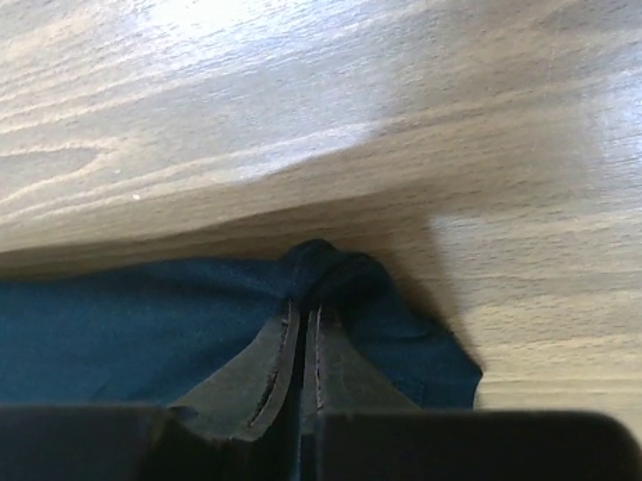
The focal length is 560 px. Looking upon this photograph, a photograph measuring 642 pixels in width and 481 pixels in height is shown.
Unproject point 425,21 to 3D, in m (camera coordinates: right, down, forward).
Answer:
(0.026, -0.054, 0.137)

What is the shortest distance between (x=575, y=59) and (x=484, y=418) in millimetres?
122

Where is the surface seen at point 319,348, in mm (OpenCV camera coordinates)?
(0, 21, 106)

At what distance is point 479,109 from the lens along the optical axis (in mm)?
144

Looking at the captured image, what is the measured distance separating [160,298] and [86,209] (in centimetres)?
4.3

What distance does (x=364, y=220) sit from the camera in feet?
0.567

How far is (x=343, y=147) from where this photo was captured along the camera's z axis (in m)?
0.162

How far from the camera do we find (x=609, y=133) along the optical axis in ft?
0.450

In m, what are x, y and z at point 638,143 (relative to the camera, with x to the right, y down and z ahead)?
(0.079, -0.024, 0.136)

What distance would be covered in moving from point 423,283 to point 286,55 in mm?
82

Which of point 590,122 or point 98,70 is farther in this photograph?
point 98,70

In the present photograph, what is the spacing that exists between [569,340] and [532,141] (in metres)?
0.068

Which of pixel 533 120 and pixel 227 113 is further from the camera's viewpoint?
pixel 227 113

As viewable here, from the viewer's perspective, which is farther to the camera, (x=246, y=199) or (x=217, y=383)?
(x=246, y=199)

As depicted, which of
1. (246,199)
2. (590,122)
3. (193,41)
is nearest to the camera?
(590,122)

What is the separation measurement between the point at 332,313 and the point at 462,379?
0.080 m

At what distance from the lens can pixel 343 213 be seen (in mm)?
174

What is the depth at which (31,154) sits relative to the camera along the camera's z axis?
20.2cm

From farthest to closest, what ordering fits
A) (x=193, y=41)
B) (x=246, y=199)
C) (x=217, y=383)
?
1. (x=246, y=199)
2. (x=193, y=41)
3. (x=217, y=383)

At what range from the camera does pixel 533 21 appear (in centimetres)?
12.9

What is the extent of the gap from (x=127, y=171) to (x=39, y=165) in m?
0.039

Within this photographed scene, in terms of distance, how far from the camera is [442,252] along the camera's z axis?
170mm

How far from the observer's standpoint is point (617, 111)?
134mm
